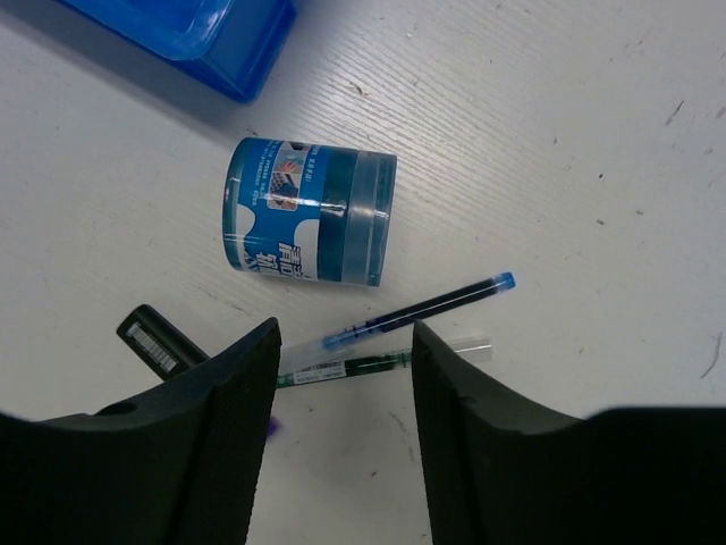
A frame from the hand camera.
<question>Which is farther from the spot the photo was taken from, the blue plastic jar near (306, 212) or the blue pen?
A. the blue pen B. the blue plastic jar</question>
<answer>A. the blue pen</answer>
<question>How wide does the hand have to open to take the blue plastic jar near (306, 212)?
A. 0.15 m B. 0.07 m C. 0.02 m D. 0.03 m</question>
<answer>B. 0.07 m</answer>
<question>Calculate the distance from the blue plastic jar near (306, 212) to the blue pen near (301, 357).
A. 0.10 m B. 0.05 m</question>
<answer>A. 0.10 m</answer>
